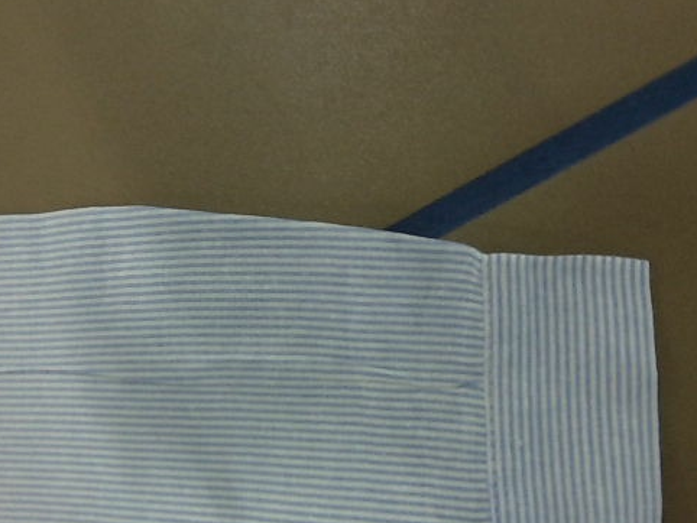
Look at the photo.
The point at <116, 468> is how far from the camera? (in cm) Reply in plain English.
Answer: The camera sees the point at <116, 468> at a depth of 20.0 cm.
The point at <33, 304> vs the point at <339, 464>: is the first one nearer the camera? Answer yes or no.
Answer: No.
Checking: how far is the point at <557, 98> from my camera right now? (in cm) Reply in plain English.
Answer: Seen from the camera, the point at <557, 98> lies at a depth of 18.6 cm.
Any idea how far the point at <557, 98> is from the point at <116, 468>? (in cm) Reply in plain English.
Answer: The point at <557, 98> and the point at <116, 468> are 16.7 cm apart.
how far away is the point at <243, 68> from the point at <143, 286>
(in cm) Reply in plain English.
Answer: Between the point at <143, 286> and the point at <243, 68>, the distance is 7.3 cm.
